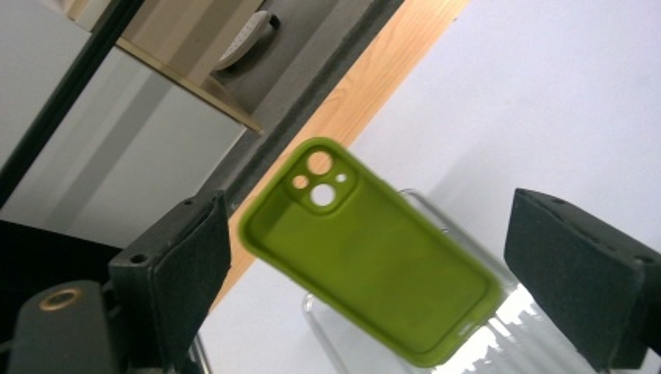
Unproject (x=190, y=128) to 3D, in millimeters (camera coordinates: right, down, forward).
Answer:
(-535, -220, 1283)

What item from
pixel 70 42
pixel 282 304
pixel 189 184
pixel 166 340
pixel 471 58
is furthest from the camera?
pixel 189 184

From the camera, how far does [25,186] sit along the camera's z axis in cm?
109.2

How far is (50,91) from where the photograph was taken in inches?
38.26

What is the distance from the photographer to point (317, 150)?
17.8 centimetres

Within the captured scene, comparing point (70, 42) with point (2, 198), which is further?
point (70, 42)

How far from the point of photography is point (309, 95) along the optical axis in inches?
54.25

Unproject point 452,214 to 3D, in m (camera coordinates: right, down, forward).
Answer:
(0.090, 0.021, 0.251)

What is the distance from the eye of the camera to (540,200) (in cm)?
8.4

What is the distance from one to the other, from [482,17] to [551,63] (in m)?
0.08

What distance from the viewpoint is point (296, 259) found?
0.640ft

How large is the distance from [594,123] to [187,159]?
1.35 metres

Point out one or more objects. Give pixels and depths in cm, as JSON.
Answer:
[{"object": "green phone case", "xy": [367, 264], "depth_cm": 19.9}]

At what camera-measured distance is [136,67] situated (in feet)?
3.53

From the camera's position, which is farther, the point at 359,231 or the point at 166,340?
the point at 359,231

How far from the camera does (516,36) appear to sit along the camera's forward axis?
0.881ft

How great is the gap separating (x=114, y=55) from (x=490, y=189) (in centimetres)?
117.5

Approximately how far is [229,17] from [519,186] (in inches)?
47.53
